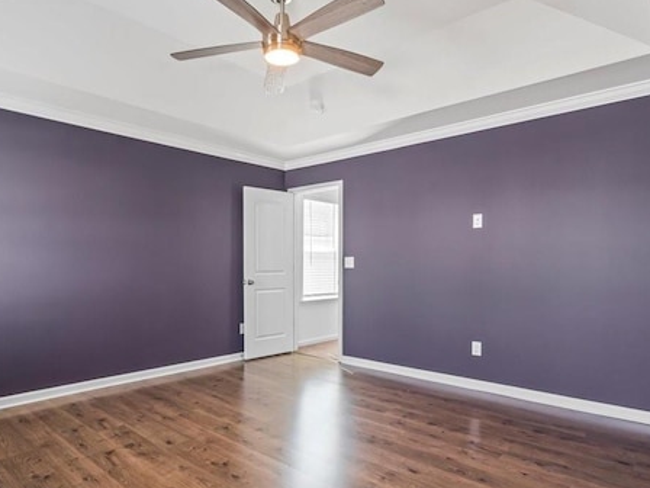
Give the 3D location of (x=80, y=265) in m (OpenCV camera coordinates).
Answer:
(-2.26, 0.19, 3.73)

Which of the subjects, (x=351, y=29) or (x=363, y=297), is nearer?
(x=351, y=29)

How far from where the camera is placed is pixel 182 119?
399 centimetres

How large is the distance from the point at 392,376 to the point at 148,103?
3.53 metres

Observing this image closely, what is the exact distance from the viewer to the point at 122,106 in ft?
11.9

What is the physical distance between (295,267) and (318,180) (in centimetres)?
118

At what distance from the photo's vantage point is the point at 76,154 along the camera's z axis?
376 centimetres

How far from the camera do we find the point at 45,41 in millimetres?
2599

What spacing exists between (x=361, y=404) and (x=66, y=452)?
2.24 metres

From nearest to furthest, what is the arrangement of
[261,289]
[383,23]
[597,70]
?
[383,23] < [597,70] < [261,289]

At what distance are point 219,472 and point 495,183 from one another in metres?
3.38

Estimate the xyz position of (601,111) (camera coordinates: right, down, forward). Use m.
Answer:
(2.14, -1.03, 3.68)

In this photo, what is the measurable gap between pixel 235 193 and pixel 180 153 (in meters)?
0.83

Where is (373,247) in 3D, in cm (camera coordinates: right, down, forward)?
(53, 5, 494)

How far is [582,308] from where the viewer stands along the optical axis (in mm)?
3677

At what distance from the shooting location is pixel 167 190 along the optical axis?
14.7ft

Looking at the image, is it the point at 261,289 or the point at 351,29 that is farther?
the point at 261,289

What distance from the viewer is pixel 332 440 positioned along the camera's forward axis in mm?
2821

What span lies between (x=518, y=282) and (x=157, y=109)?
355cm

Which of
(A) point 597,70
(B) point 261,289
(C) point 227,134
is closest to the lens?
(A) point 597,70

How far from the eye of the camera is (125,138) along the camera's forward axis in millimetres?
4137

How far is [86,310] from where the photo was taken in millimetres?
3748

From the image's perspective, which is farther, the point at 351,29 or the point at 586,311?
the point at 586,311
